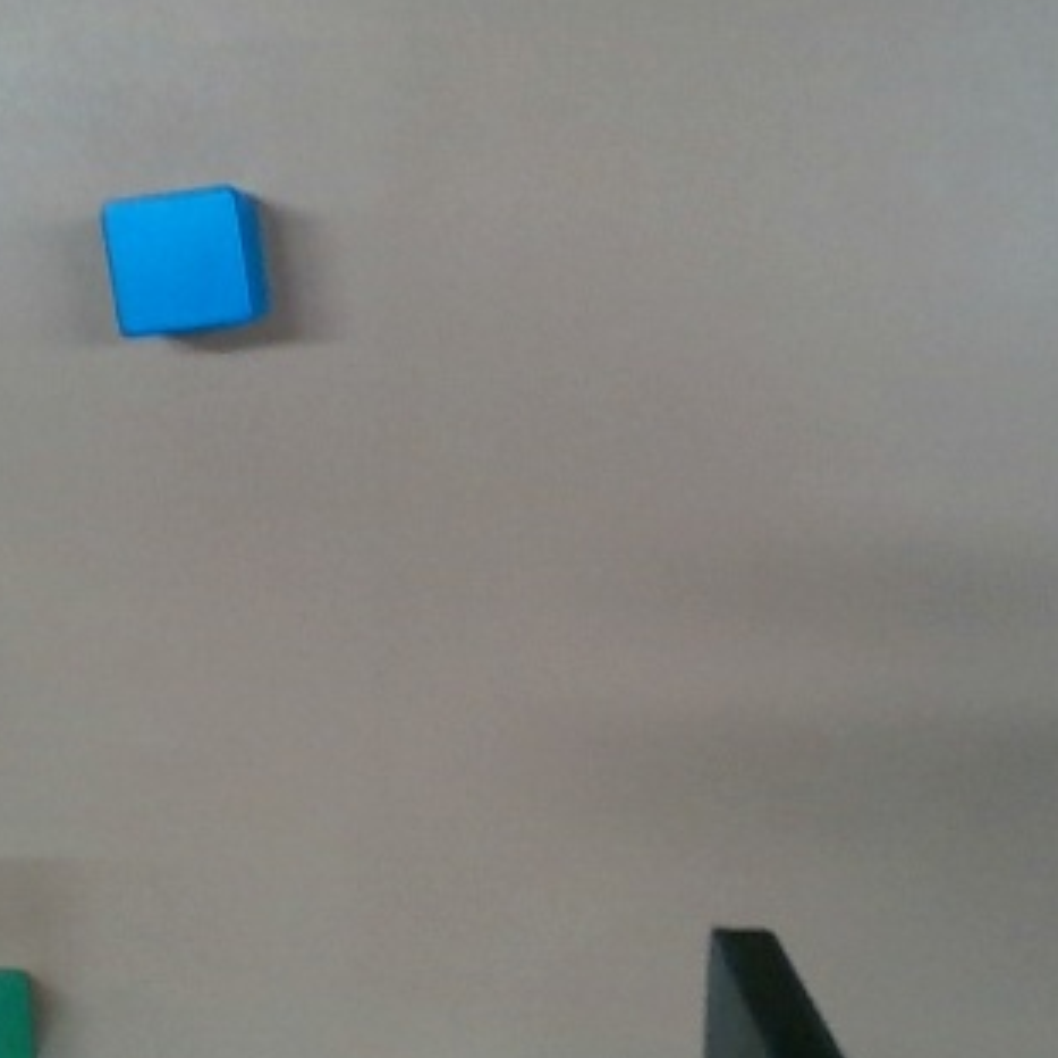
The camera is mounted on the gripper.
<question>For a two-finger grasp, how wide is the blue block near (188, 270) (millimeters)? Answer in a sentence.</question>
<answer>Edge to edge, the blue block near (188, 270) spans 55 millimeters.</answer>
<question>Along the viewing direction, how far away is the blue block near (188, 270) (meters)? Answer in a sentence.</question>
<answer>The z-distance from the camera to the blue block near (188, 270) is 0.473 meters.</answer>
